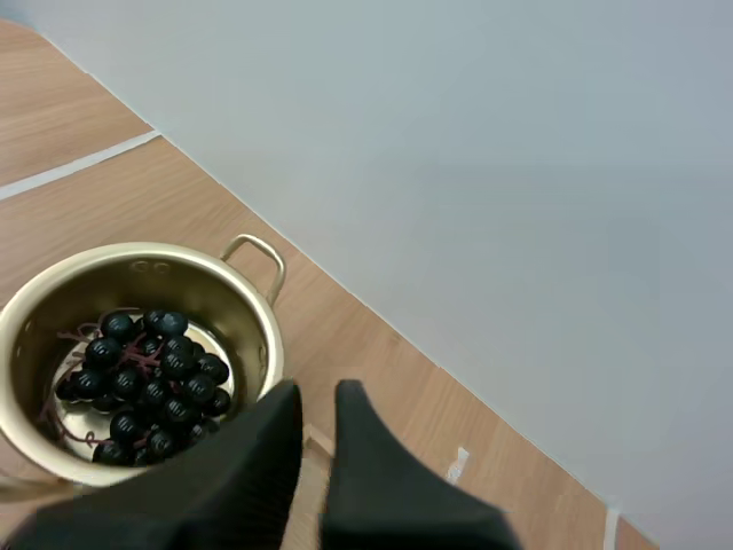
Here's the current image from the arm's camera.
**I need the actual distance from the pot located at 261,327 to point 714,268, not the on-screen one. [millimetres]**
298 mm

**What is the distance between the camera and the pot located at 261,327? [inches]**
12 in

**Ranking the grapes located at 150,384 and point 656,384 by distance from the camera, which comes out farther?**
Point 656,384

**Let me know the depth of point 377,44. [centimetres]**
30 cm

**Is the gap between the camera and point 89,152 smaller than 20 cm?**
No

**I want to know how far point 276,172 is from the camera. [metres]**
0.42 m

